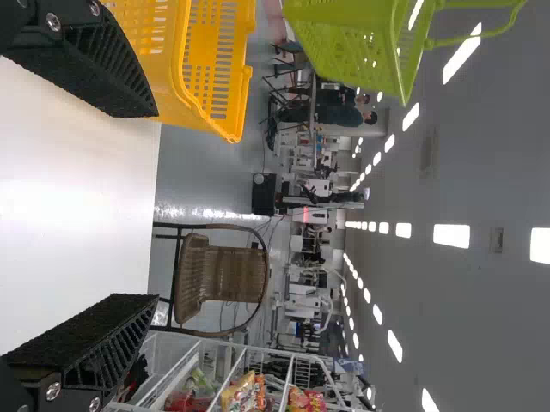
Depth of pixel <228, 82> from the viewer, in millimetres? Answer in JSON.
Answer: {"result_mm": 601}
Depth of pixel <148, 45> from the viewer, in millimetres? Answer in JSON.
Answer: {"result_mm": 383}
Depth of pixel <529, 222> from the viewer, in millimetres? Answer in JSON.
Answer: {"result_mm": 2803}
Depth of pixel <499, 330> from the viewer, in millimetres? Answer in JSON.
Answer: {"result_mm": 3125}
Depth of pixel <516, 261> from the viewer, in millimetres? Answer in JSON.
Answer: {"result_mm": 2954}
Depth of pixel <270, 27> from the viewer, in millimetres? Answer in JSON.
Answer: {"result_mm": 5022}
